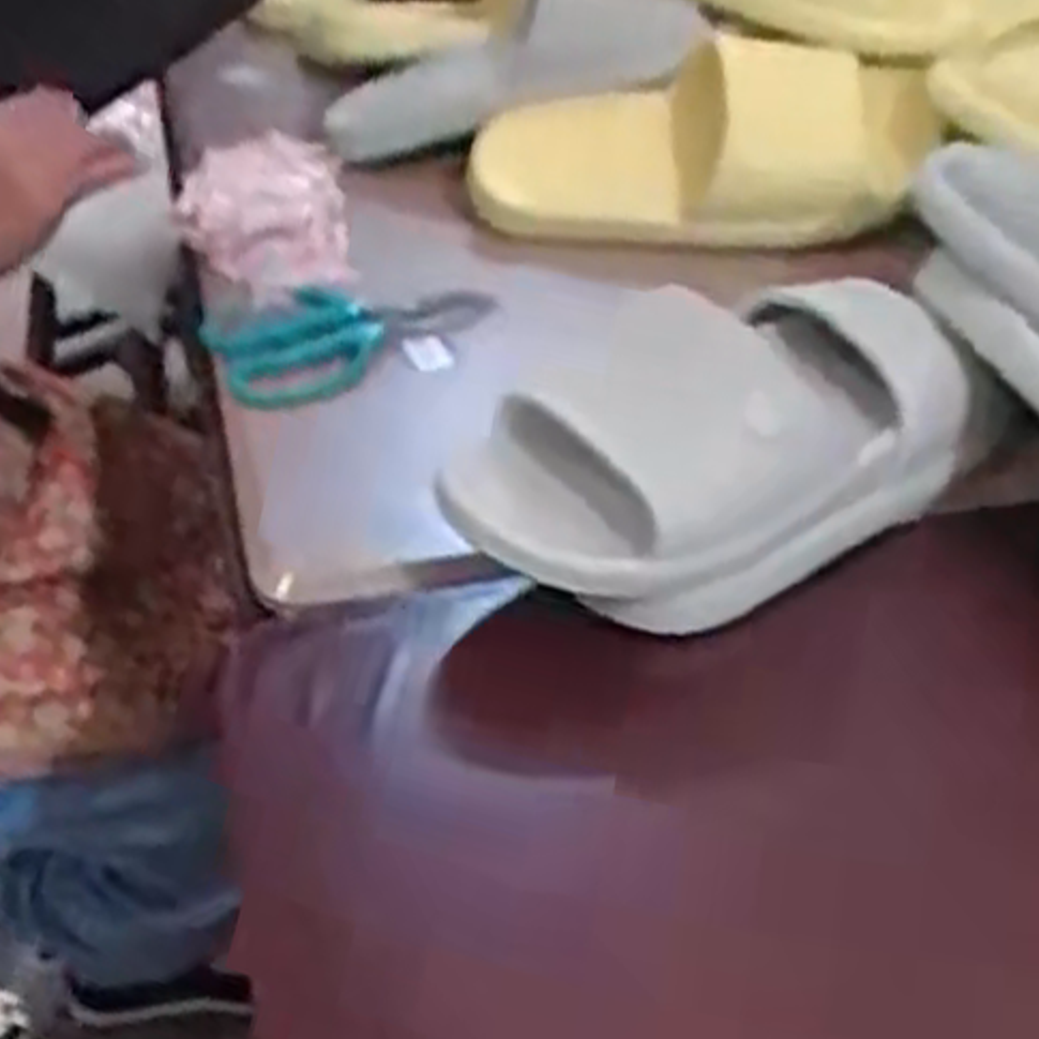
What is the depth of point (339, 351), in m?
0.752
